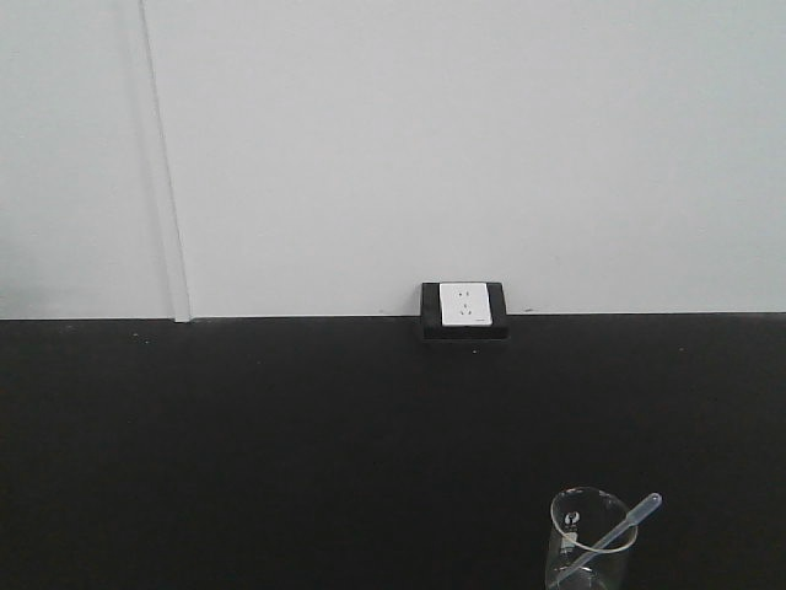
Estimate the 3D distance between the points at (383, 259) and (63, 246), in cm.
56.1
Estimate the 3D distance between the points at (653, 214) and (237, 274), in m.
0.746
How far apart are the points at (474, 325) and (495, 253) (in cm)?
13.8
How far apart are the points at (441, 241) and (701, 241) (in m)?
0.468
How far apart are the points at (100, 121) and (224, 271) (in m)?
0.309
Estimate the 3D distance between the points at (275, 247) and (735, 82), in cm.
79.9
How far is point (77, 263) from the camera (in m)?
1.074
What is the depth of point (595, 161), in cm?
102.0
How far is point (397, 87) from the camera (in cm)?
95.6
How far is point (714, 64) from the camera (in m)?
0.950
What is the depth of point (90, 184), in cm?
101.7
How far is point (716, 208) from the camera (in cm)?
105.6
